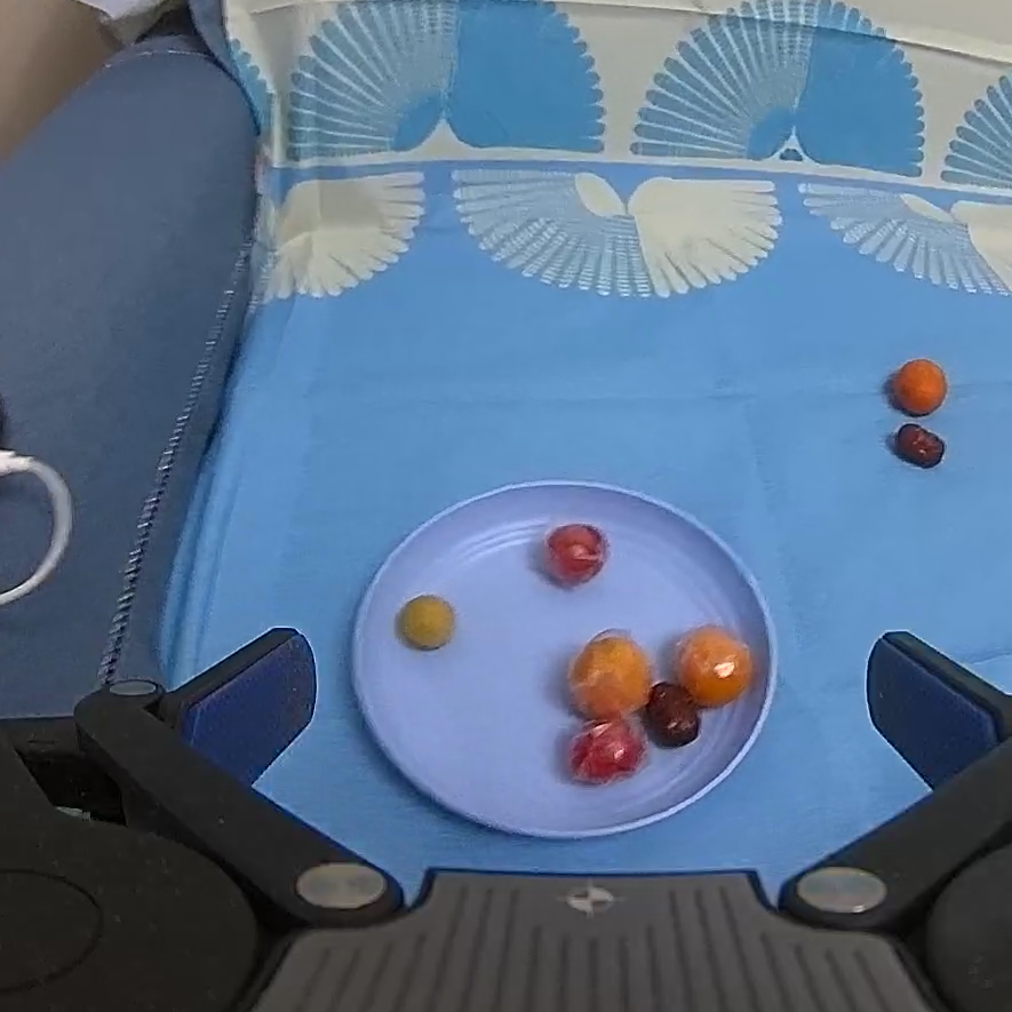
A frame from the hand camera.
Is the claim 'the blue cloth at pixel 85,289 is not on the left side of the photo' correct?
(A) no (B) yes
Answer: (A) no
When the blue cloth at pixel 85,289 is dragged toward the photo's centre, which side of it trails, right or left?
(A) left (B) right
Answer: (A) left
